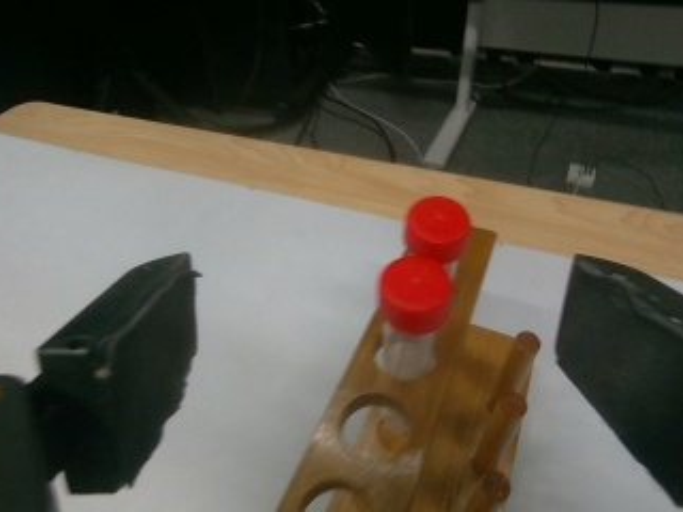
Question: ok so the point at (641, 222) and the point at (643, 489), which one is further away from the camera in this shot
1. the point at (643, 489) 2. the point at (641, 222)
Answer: 2.

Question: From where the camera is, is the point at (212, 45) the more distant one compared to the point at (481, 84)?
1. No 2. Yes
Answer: 1.

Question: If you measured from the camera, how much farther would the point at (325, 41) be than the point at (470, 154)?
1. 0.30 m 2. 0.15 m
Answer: 1.

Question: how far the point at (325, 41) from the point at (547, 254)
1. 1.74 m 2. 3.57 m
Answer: 1.

